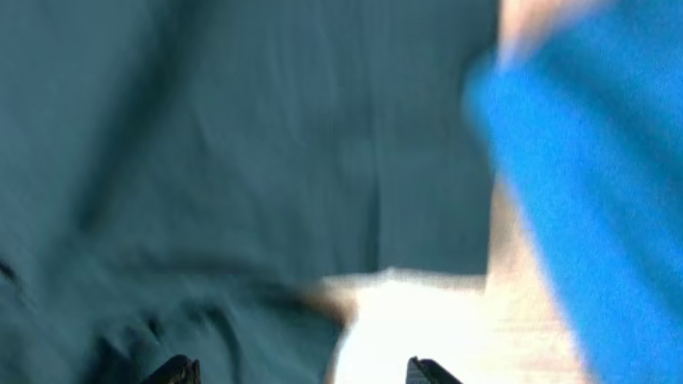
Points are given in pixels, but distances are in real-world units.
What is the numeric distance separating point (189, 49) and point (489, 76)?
0.485 ft

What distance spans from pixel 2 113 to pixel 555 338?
352 millimetres

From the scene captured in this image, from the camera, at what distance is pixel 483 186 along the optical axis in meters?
0.205

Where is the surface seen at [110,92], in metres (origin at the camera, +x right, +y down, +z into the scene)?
(-0.134, -0.058, 0.257)

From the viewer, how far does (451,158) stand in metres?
0.206

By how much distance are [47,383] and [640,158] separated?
40.3cm

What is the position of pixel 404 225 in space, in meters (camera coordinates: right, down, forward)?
(0.029, 0.016, 0.219)

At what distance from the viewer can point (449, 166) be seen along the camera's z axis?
20.7 centimetres

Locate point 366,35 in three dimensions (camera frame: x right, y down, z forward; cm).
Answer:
(1.1, -6.9, 20.7)

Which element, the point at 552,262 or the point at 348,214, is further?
the point at 348,214

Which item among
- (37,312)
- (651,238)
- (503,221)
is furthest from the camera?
(37,312)

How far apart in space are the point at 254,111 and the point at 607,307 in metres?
0.181

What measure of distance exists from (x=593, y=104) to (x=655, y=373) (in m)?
0.113

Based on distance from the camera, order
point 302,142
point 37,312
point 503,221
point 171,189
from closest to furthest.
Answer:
point 503,221
point 302,142
point 171,189
point 37,312

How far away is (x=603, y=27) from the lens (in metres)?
0.174

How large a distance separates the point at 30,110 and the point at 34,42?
0.043m

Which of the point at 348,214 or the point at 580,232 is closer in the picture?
the point at 580,232

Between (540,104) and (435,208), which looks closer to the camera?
(540,104)

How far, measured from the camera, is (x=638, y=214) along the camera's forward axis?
0.181 meters

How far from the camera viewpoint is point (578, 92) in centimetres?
17.6

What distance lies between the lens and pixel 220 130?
23.9cm

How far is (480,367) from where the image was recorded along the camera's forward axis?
0.726 ft

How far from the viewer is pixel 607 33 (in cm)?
17.3
